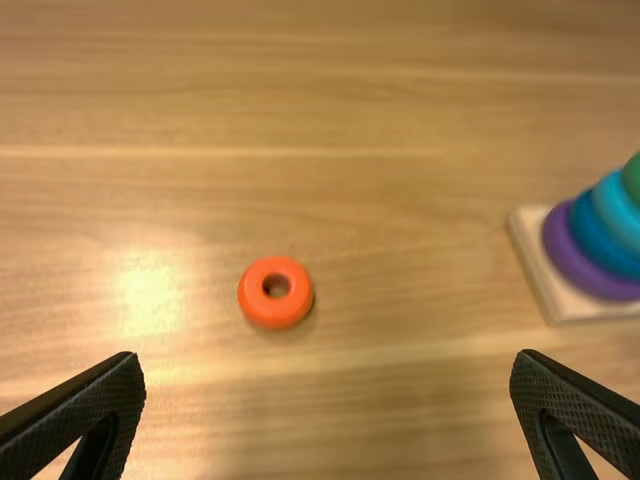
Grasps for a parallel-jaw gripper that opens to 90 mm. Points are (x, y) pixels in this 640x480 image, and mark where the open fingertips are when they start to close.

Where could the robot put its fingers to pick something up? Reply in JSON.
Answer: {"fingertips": [[219, 294], [327, 302]]}

